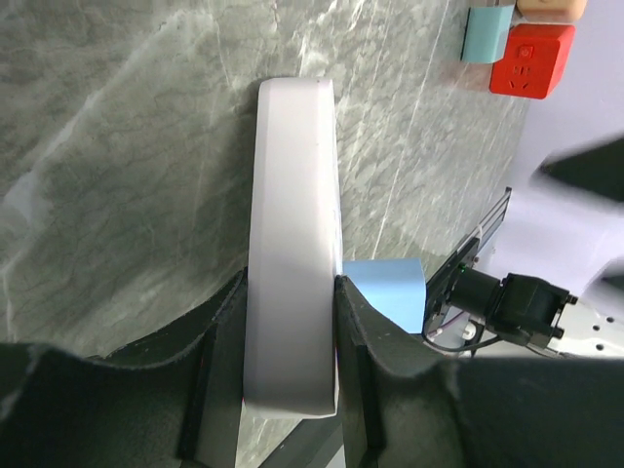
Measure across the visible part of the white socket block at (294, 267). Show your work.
Real span ≈ 12.8 cm
Edges: (289, 417), (301, 78)
Span in the image = √((301 − 289)² + (417 − 78)²) = 339 px
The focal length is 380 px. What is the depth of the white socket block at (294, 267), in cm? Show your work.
Distance from the camera = focal length × real span / span in the image = 380 × 12.8 / 339 = 14.3 cm
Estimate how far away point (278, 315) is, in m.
0.127
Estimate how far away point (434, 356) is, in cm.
7.4
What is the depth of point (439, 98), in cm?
32.9
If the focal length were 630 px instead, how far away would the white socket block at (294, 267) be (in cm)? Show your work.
Distance from the camera = focal length × real span / span in the image = 630 × 12.8 / 339 = 23.8 cm
